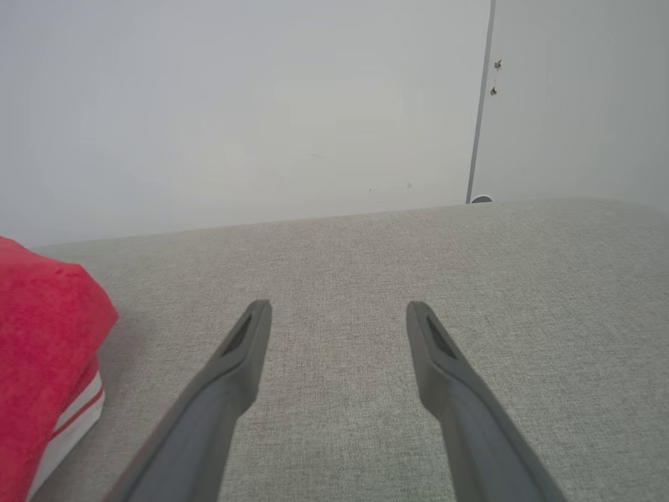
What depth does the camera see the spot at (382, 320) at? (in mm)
225

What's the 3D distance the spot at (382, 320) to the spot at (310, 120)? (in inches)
15.0

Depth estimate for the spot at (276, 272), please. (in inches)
11.1

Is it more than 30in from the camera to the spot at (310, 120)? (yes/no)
No.

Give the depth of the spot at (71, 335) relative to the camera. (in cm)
16.5

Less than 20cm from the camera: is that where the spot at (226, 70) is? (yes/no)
No.

